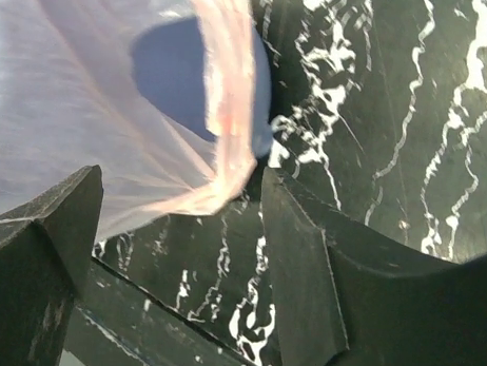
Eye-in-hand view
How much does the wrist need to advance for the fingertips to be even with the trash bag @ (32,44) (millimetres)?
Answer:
Roughly 54mm.
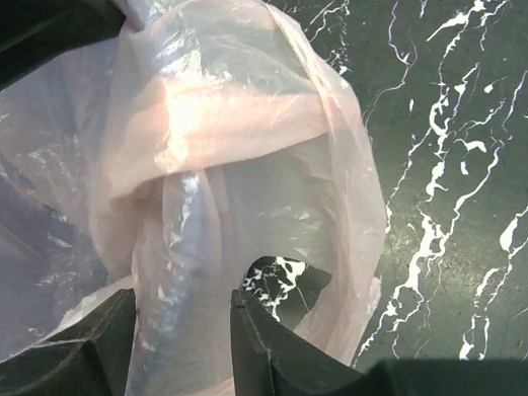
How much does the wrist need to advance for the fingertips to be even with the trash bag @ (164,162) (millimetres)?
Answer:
Roughly 24mm.
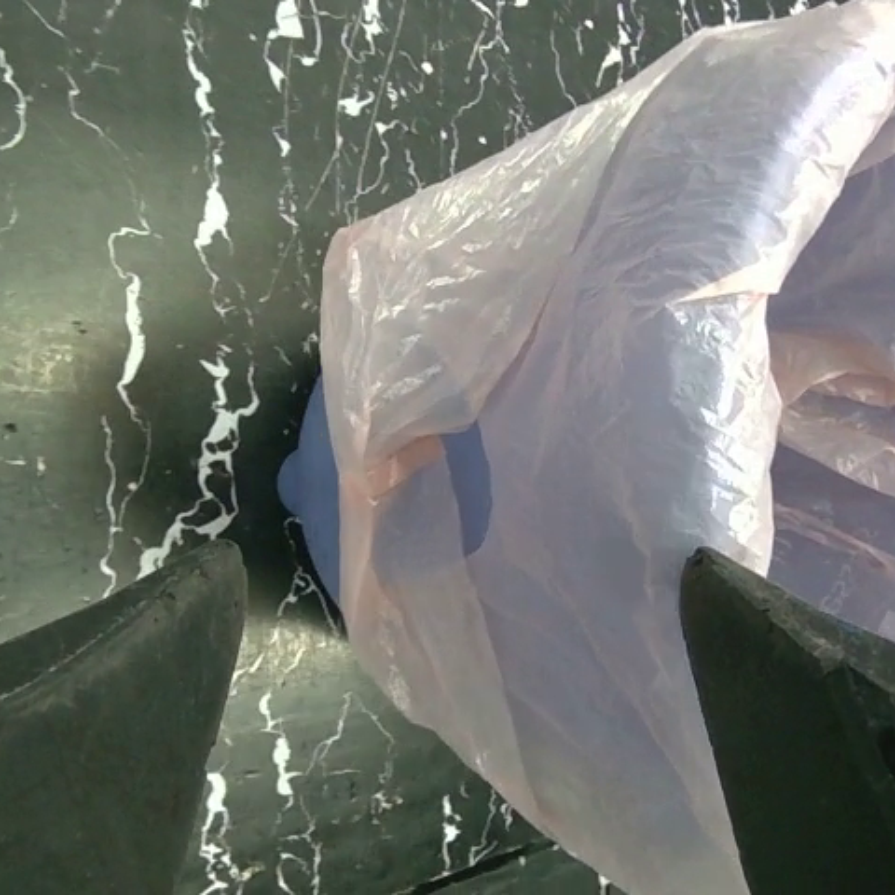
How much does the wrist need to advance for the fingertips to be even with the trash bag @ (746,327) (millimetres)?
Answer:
Roughly 35mm.
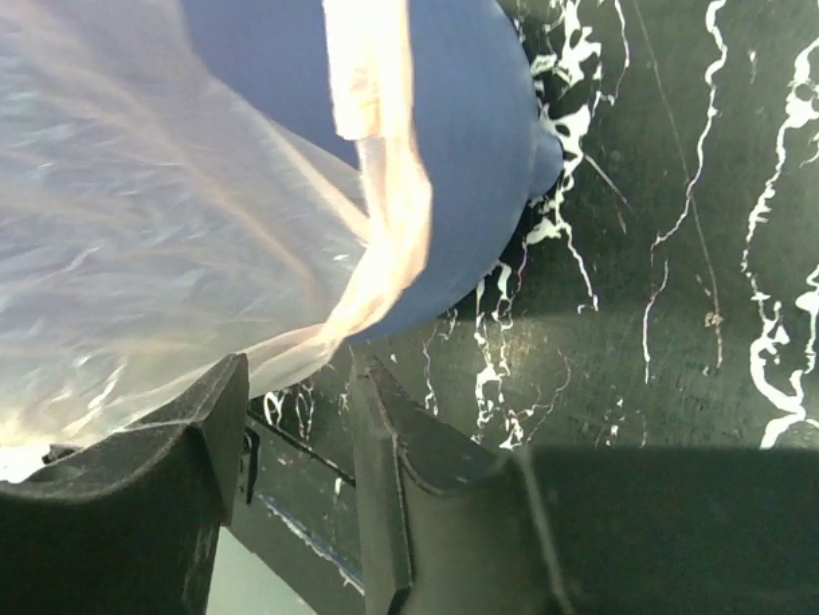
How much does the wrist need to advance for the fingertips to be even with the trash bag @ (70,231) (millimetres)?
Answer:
Roughly 12mm.
